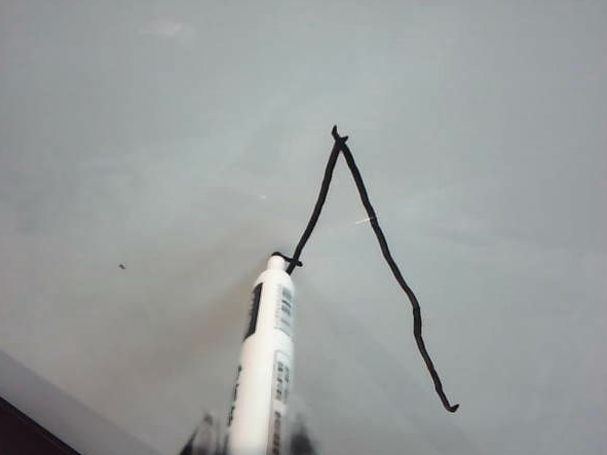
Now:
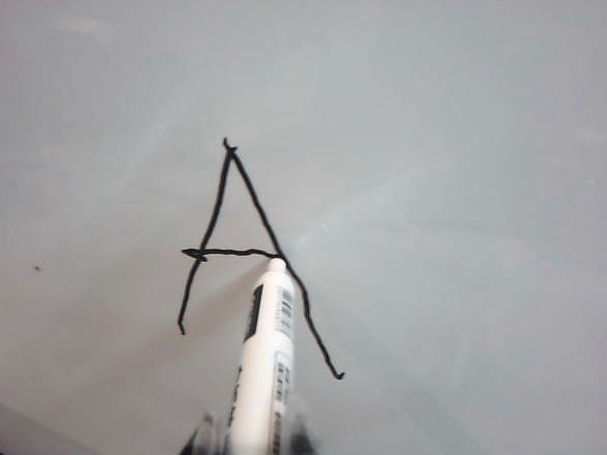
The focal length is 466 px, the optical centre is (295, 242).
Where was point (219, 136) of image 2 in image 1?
[326, 125]
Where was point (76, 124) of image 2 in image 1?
[170, 113]
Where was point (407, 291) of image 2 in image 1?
[555, 312]
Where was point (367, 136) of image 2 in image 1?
[518, 117]
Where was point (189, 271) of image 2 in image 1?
hidden
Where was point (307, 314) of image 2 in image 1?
[417, 333]
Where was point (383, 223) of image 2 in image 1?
[530, 226]
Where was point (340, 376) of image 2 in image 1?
[453, 409]
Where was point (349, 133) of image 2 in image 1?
[495, 113]
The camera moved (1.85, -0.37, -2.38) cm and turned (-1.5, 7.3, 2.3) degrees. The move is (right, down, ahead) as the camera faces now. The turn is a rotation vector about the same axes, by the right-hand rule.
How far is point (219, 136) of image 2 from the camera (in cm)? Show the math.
In image 1: (326, 125)
Lens distortion: small
Without the rotation = (326, 125) rotated by (1.5, -7.3, -2.3) degrees = (262, 112)
Parallax in x = 262 - 219 = 43 px
Pixels from centre = 262 - 295 = -33 px
Depth = (focal length · move right - pixels from centre · move ahead) / parallax = (466 · 1.85 - (-33) · (-2.38)) / 43 = (862.1 - 78.54) / 43 = 783.56 / 43 = 18.2 cm
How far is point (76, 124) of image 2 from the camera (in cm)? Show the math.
In image 1: (170, 113)
Lens distortion: small
Without the rotation = (170, 113) rotated by (1.5, -7.3, -2.3) degrees = (97, 100)
Parallax in y = 100 - 124 = -24 px
Pixels from centre = 100 - 242 = -142 px
Depth = (focal length · move down - pixels from centre · move ahead) / parallax = (466 · (-0.37) - (-142) · (-2.38)) / (-24) = (-172.42 - 337.96) / (-24) = -510.38 / (-24) = 21.3 cm
